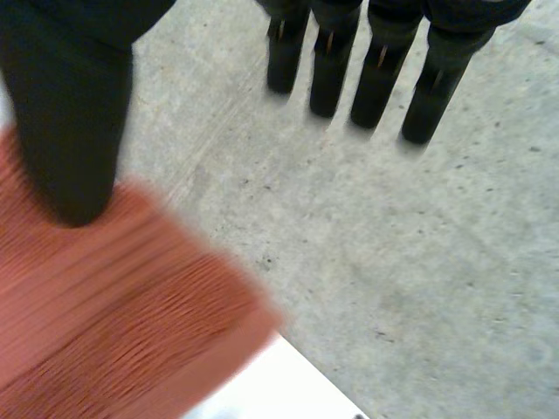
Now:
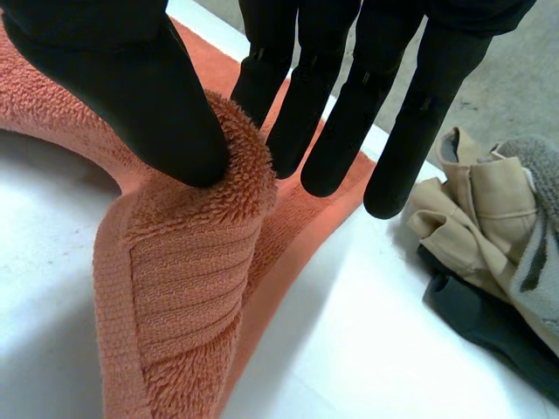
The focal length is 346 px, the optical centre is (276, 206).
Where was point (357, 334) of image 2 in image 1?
out of view
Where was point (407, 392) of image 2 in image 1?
out of view
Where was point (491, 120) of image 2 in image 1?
[407, 357]
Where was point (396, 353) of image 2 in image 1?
out of view
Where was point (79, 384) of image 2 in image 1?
out of view
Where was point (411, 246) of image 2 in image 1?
out of view
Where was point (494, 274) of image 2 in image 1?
out of view
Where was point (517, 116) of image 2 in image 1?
[433, 357]
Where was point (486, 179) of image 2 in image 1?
out of view
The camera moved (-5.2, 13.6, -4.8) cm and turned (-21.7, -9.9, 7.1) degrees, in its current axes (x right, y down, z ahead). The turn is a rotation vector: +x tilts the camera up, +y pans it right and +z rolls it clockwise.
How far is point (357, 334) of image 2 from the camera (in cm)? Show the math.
Same point in image 1: out of view, so can't triangulate
Depth by eye: about 18.6 cm
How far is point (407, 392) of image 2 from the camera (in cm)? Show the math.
Same point in image 1: out of view, so can't triangulate
Depth by eye: about 17.4 cm
